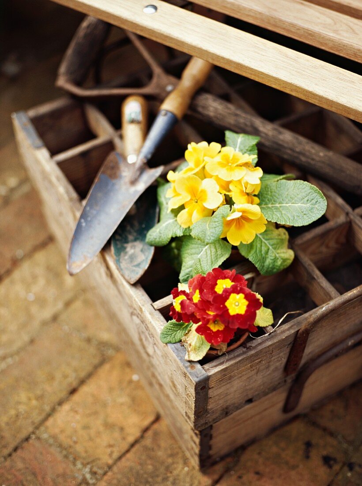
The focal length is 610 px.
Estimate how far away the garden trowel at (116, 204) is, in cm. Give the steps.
Edges: (157, 167), (72, 274)
True size ≈ 14.6 cm
Size in the image = √((157 − 72)² + (274 − 167)²) = 137 px
Depth = focal length × true size ÷ size in the image = 610 × 14.6 ÷ 137 = 65.0 cm
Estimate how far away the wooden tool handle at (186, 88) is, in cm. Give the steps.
Edges: (205, 60), (171, 113)
True size ≈ 7.1 cm
Size in the image = √((205 − 171)² + (113 − 60)²) = 63 px
Depth = focal length × true size ÷ size in the image = 610 × 7.1 ÷ 63 = 68.7 cm
